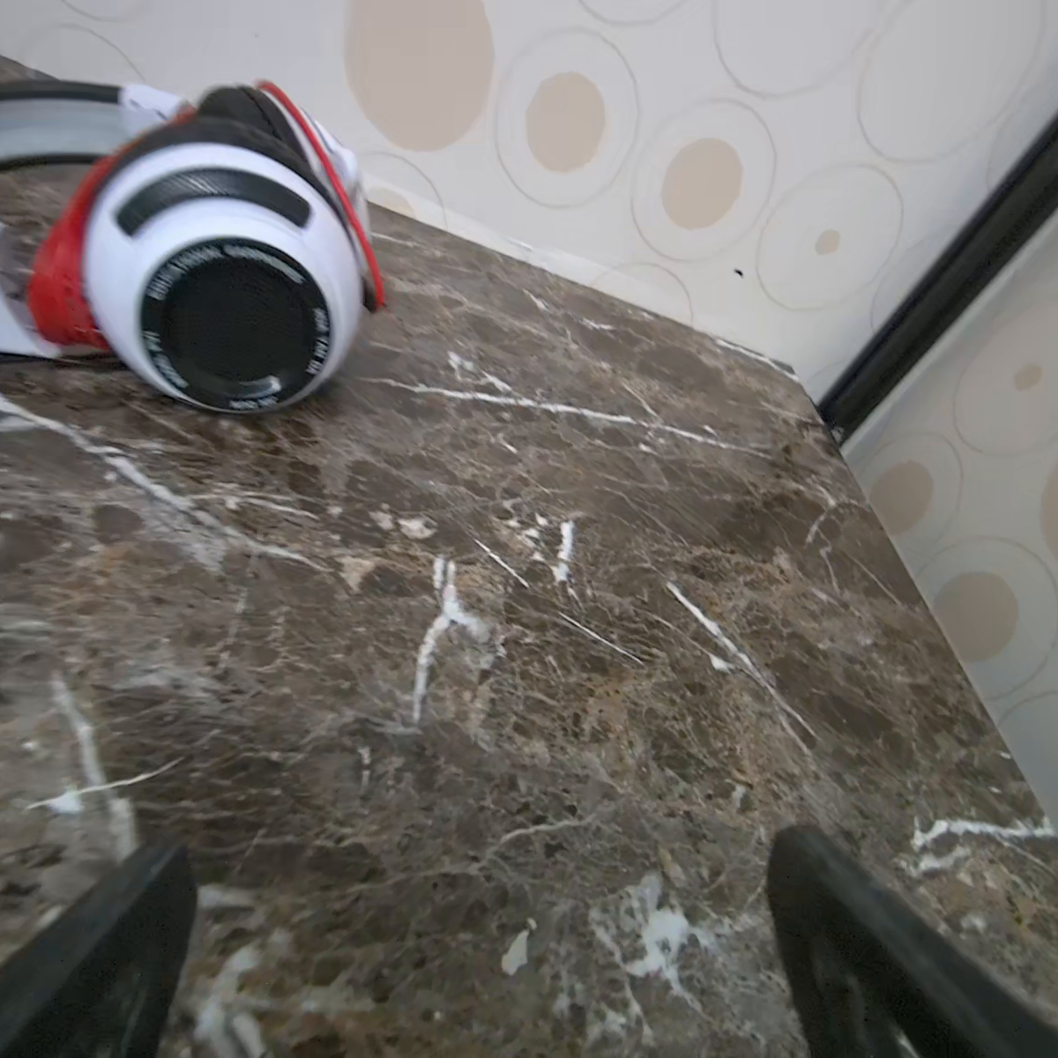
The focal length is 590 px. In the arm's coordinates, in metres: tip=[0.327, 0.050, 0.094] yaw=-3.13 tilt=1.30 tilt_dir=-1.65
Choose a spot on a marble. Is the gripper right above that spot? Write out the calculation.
Marble: pixel (463, 641)
Spot straight below the gripper: (376, 984)
Error right in the image ≈ 0.020 m
Error up in the image ≈ 0.102 m
Image right, in the arm's axes = (cos(yaw), sin(yaw)) = (cos(-3.13), sin(-3.13)) = (-1.000, -0.012)
Image up, in the arm's axes = (-sin(yaw), cos(yaw)) = (0.012, -1.000)
Move = error right * image right + error up * image up = 0.020 * (-1.000, -0.012) + 0.102 * (0.012, -1.000) = (-0.019, -0.102) m
Goal = tip + move = (0.327, 0.050) + (-0.019, -0.102) = (0.308, -0.052) m
Distance to move = sqrt((-0.019)^2 + (-0.102)^2) = 0.104 m
Lined up (within 0.02 m)? 0.104 >= 0.02, so no
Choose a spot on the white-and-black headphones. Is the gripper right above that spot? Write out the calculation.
White-and-black headphones: pixel (204, 266)
Spot straight below the gripper: (376, 984)
Error right in the image ≈ -0.094 m
Error up in the image ≈ 0.168 m
Image right, in the arm's axes = (cos(yaw), sin(yaw)) = (cos(-3.13), sin(-3.13)) = (-1.000, -0.012)
Image up, in the arm's axes = (-sin(yaw), cos(yaw)) = (0.012, -1.000)
Move = error right * image right + error up * image up = -0.094 * (-1.000, -0.012) + 0.168 * (0.012, -1.000) = (0.096, -0.167) m
Goal = tip + move = (0.327, 0.050) + (0.096, -0.167) = (0.423, -0.117) m
Distance to move = sqrt(0.096^2 + (-0.167)^2) = 0.193 m
Lined up (within 0.02 m)? 0.193 >= 0.02, so no
